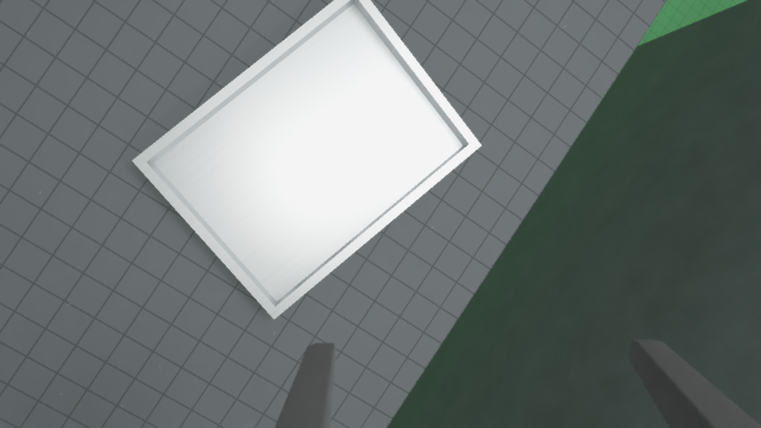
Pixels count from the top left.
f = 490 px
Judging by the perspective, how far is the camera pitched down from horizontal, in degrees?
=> 81 deg
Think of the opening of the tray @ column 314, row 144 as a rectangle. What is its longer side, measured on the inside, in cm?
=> 23 cm
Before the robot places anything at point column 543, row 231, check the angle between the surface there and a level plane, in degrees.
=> 90 deg
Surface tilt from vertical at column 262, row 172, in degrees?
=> 90 deg
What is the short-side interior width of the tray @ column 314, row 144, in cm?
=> 17 cm
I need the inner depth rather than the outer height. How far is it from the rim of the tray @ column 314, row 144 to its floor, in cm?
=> 2 cm
